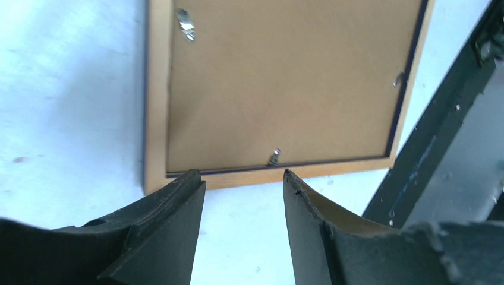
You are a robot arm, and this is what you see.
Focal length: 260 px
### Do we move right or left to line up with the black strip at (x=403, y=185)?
right

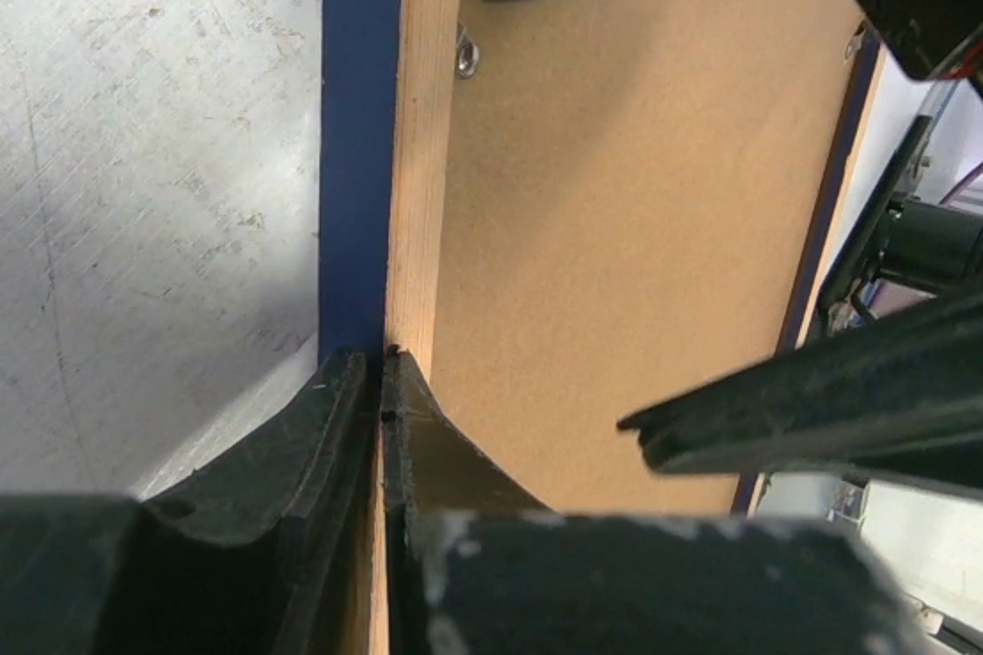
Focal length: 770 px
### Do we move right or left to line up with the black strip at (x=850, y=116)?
right

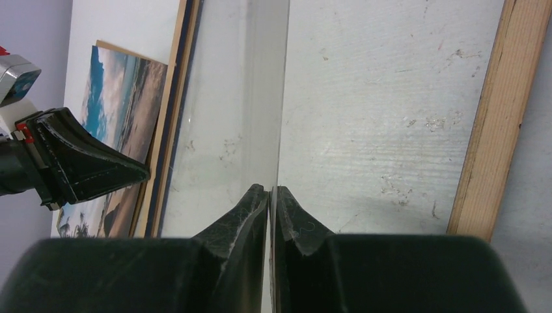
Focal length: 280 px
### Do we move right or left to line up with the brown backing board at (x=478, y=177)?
right

